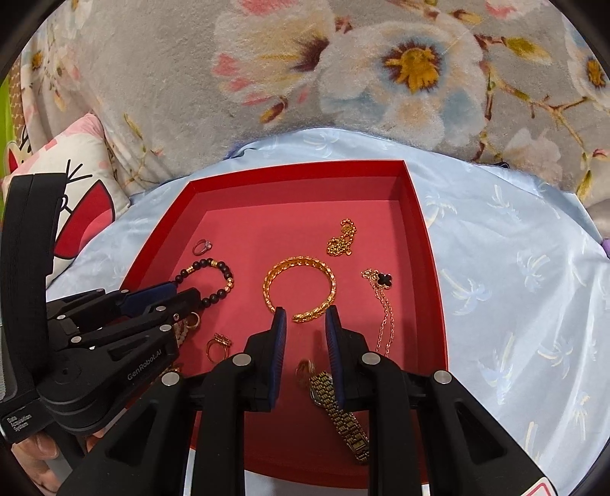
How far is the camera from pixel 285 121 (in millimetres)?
293

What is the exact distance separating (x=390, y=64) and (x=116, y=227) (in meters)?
0.481

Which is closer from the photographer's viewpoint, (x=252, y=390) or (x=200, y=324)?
(x=252, y=390)

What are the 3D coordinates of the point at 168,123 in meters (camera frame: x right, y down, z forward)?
(-0.239, -0.229, 0.310)

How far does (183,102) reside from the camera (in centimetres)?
27.7

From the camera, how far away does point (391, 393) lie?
0.197 ft

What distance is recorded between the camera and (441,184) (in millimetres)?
224

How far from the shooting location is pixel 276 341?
9.2cm

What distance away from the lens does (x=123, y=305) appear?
131 mm

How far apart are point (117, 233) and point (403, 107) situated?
1.568 feet

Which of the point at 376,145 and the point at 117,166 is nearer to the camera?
the point at 376,145

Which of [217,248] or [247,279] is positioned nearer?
[247,279]

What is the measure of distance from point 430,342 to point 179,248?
251 millimetres

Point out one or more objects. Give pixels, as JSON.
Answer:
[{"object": "bangle", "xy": [301, 288]}]

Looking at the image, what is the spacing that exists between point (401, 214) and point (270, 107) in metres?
0.226

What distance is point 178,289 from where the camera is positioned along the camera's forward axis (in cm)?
20.8

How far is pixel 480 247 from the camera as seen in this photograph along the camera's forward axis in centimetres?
17.7

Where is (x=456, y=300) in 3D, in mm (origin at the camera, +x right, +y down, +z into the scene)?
(121, 36, 160)
